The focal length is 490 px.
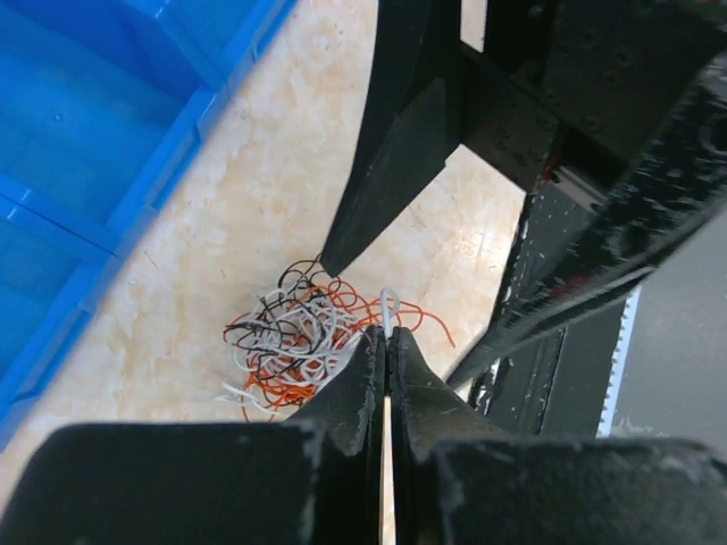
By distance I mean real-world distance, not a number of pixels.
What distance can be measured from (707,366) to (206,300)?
1.527 ft

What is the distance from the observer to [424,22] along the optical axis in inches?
5.31

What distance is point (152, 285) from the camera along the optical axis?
0.398m

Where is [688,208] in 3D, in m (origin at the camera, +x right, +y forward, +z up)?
(0.072, 0.104, 0.014)

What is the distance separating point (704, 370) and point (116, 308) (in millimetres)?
528

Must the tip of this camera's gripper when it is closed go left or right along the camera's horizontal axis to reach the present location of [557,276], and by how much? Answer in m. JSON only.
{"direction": "right", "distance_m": 0.046}

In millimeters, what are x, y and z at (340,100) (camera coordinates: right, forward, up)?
(-21, 445, 156)

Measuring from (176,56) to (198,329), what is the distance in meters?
0.203

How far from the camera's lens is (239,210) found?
0.417m

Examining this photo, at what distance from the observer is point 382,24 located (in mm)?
145

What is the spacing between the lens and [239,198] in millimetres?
419

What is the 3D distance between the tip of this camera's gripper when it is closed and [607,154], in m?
0.095

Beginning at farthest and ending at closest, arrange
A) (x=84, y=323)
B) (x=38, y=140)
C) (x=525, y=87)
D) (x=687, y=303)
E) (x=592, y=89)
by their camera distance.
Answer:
(x=687, y=303) > (x=38, y=140) > (x=84, y=323) > (x=525, y=87) > (x=592, y=89)

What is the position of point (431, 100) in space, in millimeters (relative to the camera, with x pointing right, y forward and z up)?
(23, 163, 57)

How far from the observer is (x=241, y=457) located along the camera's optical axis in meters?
0.034

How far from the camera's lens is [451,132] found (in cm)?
18.9

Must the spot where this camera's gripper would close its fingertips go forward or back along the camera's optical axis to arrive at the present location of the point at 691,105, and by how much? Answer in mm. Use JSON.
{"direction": "back", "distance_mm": 57}

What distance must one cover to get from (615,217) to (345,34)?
1.326 ft

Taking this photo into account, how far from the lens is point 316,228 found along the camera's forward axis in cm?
42.4

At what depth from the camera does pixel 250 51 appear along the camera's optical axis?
0.394 m

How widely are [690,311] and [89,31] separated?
577 millimetres

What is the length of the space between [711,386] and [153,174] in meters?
0.523

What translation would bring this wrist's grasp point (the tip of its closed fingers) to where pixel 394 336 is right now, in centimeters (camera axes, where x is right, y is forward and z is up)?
(0.1, -1.2, 0.1)

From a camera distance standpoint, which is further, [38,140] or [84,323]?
[38,140]

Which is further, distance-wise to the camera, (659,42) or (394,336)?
(394,336)

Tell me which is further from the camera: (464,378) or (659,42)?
(464,378)

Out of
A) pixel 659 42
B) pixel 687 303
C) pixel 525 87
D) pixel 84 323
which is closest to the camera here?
pixel 659 42
